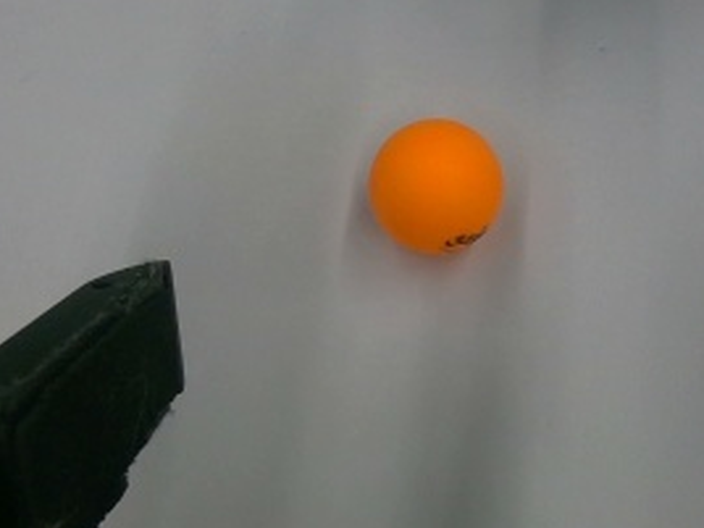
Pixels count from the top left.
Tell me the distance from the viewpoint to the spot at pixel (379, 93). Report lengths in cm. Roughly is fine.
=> Roughly 21 cm.
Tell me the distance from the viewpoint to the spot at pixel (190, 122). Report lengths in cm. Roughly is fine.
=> Roughly 22 cm.
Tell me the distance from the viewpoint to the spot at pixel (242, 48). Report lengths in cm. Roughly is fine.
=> Roughly 23 cm.
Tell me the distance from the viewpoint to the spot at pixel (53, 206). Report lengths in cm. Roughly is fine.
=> Roughly 22 cm.
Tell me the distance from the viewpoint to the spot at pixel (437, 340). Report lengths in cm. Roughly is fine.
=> Roughly 18 cm.
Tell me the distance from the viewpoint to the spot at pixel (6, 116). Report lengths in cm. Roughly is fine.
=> Roughly 23 cm.
